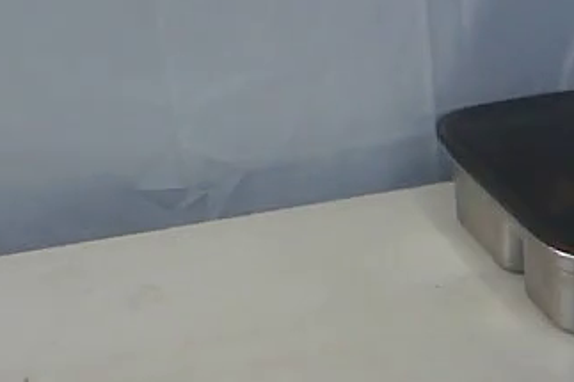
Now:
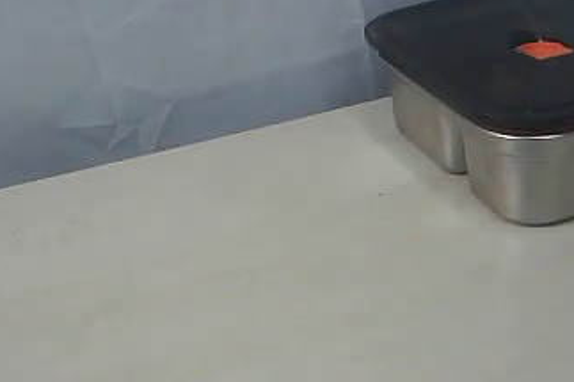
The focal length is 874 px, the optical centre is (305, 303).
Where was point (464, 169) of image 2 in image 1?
[521, 269]
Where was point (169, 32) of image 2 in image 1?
[248, 108]
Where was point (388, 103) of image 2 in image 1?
[451, 190]
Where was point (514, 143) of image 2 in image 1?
[572, 261]
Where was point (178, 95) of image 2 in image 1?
[250, 165]
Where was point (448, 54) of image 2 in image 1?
[515, 160]
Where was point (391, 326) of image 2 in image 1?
out of view
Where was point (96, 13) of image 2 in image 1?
[181, 86]
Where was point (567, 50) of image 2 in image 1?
out of view
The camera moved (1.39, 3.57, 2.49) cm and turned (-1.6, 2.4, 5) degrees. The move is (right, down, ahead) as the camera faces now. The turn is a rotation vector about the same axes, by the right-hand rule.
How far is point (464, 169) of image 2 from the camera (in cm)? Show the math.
In image 1: (521, 269)
Lens distortion: small
Without the rotation = (521, 269) rotated by (1.6, -2.4, -5) degrees = (478, 228)
Shift in y = 228 − 169 = 59 px
Pixels from centre = 228 − 303 = -75 px
Depth = (focal length × move down − pixels from centre × move ahead) / shift = (874 × 3.57 − (-75) × 2.49) / 59 = (3120.18 − (-186.75)) / 59 = 3306.93 / 59 = 56.0 cm
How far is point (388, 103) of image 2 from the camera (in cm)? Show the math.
In image 1: (451, 190)
Lens distortion: small
Without the rotation = (451, 190) rotated by (1.6, -2.4, -5) degrees = (403, 155)
Shift in y = 155 − 103 = 52 px
Pixels from centre = 155 − 303 = -148 px
Depth = (focal length × move down − pixels from centre × move ahead) / shift = (874 × 3.57 − (-148) × 2.49) / 52 = (3120.18 − (-368.52)) / 52 = 3488.7 / 52 = 67.1 cm
